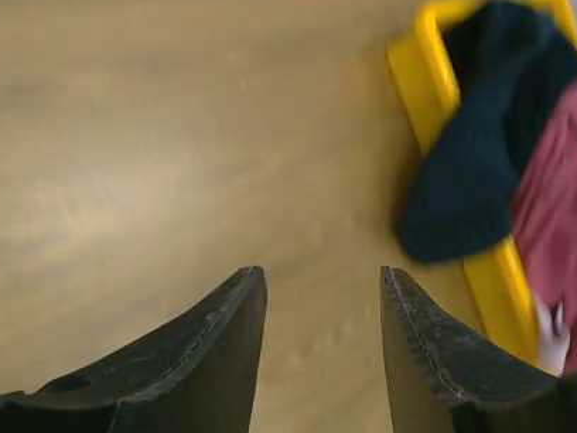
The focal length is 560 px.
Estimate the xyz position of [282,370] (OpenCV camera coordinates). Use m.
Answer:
(-0.004, 0.101, 0.368)

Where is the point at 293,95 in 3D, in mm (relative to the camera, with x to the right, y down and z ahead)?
(4, -88, 405)

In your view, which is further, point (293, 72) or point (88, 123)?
point (293, 72)

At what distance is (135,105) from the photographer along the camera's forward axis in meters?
0.34

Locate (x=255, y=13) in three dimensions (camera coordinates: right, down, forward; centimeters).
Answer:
(-2.3, -14.4, 39.6)

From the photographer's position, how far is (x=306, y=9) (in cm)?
42.3

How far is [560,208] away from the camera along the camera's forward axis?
0.45 metres

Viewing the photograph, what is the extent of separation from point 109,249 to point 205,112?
0.11 metres

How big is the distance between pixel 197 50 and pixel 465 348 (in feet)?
1.05

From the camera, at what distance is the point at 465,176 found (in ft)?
1.32

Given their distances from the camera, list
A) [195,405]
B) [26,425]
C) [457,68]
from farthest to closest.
[457,68] > [195,405] > [26,425]

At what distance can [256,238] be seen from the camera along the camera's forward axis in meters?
0.37

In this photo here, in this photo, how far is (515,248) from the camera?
441 mm

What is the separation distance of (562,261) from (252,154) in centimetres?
28.6

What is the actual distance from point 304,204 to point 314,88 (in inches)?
3.56

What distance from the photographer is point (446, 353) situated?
8.4 centimetres

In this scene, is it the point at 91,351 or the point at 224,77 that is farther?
the point at 224,77

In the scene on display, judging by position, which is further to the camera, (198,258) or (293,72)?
(293,72)

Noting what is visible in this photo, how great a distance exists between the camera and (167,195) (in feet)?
1.12

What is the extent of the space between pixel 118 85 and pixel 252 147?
0.09m

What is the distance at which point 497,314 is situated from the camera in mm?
467

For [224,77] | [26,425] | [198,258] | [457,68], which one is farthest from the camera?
[457,68]

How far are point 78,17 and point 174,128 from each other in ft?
0.26
